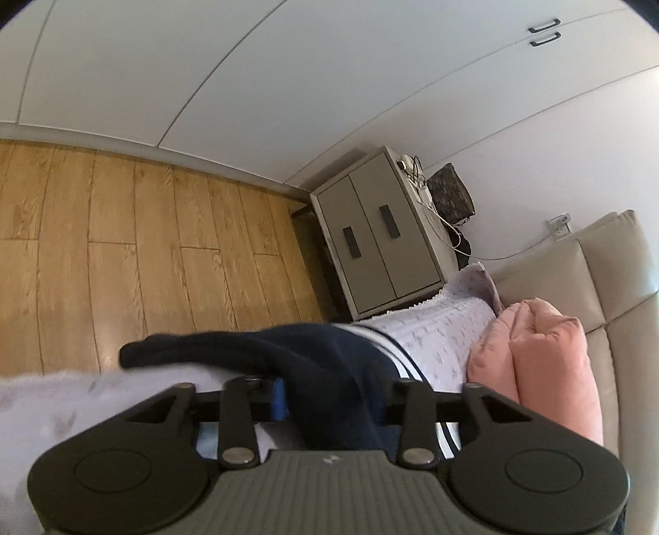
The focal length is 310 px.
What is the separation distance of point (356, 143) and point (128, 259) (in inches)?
29.86

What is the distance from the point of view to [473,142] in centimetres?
98.2

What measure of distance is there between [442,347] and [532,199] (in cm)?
97.2

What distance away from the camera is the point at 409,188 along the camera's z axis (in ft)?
2.897

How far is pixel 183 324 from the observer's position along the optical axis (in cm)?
67.4

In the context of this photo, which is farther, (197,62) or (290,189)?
(290,189)

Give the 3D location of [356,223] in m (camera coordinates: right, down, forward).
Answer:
(0.109, -0.211, 0.984)

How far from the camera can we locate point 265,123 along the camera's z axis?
2.407 feet

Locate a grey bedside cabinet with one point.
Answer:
(379, 238)

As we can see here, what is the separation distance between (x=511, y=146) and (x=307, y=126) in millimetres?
798

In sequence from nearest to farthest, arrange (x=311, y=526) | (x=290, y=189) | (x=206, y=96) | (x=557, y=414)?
1. (x=311, y=526)
2. (x=557, y=414)
3. (x=206, y=96)
4. (x=290, y=189)

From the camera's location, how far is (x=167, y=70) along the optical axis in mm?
467

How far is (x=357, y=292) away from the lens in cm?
101.6

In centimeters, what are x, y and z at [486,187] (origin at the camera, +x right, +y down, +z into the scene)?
(64.0, -39.1, 102.1)

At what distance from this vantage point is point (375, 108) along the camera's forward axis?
0.758m

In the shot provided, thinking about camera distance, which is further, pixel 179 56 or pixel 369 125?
pixel 369 125

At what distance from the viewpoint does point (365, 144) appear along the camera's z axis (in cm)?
92.0

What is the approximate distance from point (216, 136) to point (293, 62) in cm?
30.5

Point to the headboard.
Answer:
(609, 263)
